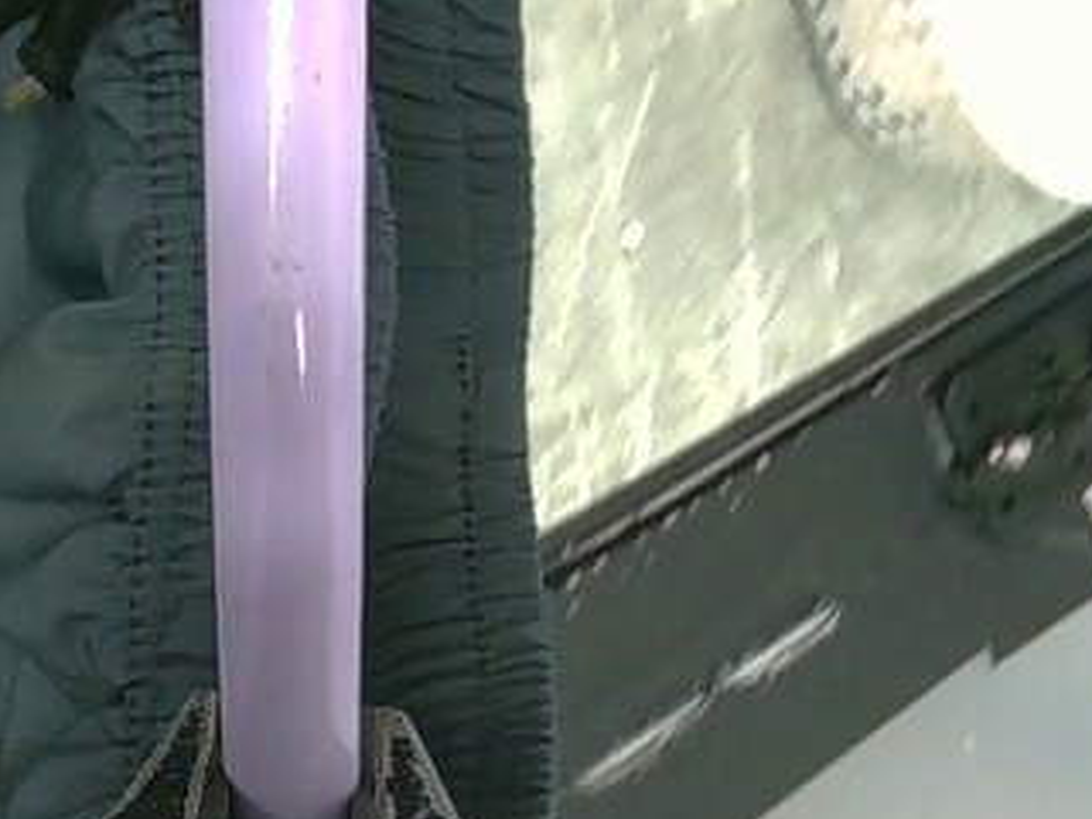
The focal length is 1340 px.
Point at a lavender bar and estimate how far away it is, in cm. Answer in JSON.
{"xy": [281, 261], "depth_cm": 10.0}
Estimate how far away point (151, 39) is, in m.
0.183
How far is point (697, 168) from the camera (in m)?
0.450
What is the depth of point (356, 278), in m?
0.103
